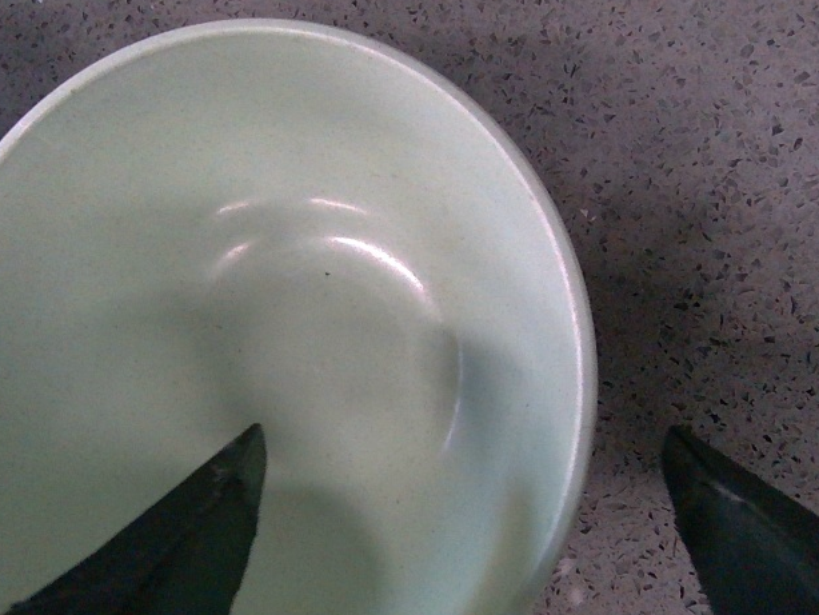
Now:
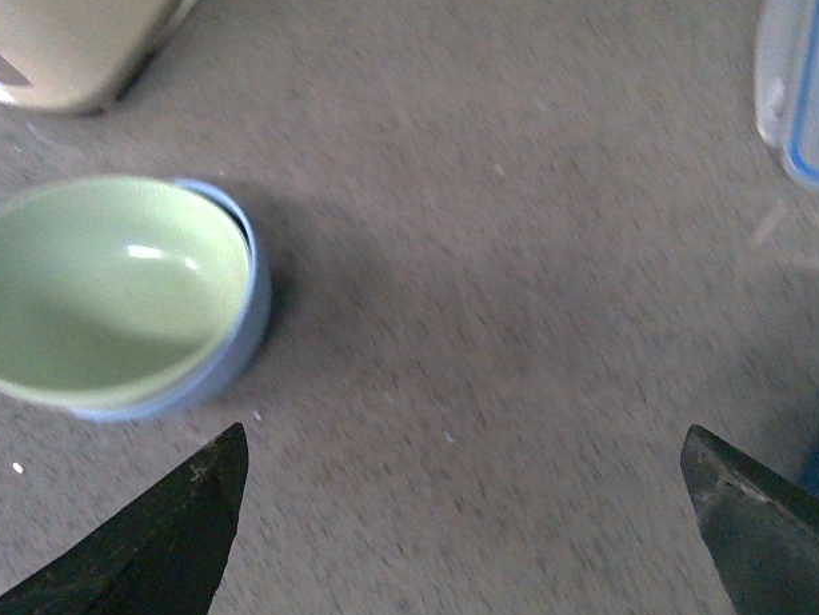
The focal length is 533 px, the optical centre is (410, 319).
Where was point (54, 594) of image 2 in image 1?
on the gripper
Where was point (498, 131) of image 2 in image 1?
out of view
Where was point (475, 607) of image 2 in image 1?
out of view
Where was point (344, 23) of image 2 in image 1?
out of view
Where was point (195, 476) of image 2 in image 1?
on the gripper
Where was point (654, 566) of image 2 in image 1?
out of view
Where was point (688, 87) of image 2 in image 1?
out of view
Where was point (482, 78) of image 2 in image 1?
out of view
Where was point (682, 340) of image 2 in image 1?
out of view
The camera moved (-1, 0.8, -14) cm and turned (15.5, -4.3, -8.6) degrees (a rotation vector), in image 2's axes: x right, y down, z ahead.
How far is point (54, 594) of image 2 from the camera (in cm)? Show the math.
Same point in image 1: it moves with the camera, so can't triangulate
Depth by eye: about 6.0 cm
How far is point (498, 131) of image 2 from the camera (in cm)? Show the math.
Same point in image 1: out of view, so can't triangulate
Depth by eye: about 33.9 cm
